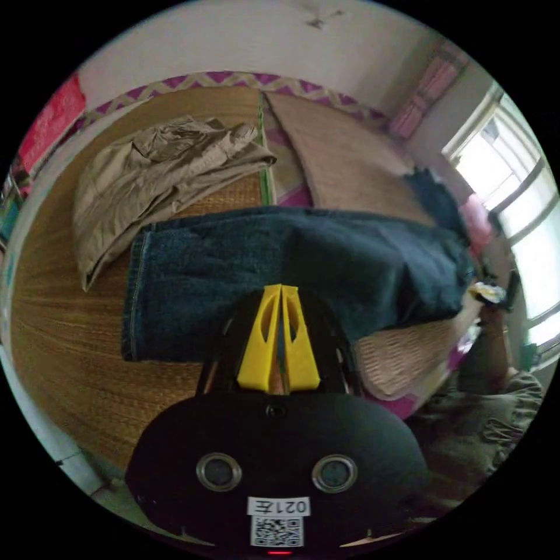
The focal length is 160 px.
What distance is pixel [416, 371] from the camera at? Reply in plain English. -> From the viewpoint of this photo, pixel [416, 371] is 28.4 centimeters away.
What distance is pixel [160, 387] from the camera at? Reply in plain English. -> From the viewpoint of this photo, pixel [160, 387] is 17.7 centimeters away.
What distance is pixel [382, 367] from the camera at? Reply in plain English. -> From the viewpoint of this photo, pixel [382, 367] is 27.4 centimeters away.
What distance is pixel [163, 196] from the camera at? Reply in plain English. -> From the viewpoint of this photo, pixel [163, 196] is 23.7 centimeters away.
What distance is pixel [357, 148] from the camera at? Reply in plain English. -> From the viewpoint of this photo, pixel [357, 148] is 67.7 centimeters away.
